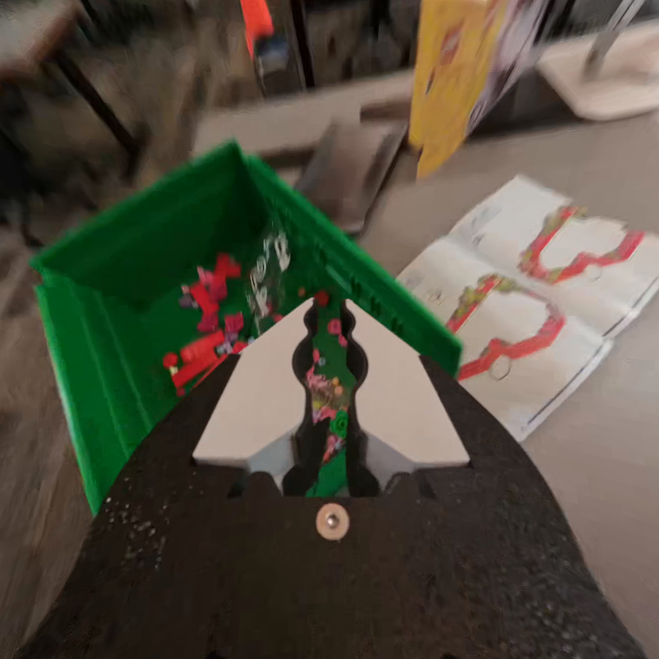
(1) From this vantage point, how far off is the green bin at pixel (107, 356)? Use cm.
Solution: Close to 22.8 cm.
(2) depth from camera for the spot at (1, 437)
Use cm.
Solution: Maybe 115.1 cm.
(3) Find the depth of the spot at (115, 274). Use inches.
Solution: Around 11.0 in.
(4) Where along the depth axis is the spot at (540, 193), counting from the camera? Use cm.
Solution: Maybe 30.6 cm.
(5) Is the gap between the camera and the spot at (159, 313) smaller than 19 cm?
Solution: No
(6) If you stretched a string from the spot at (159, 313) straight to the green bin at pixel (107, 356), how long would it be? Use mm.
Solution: Close to 100 mm.
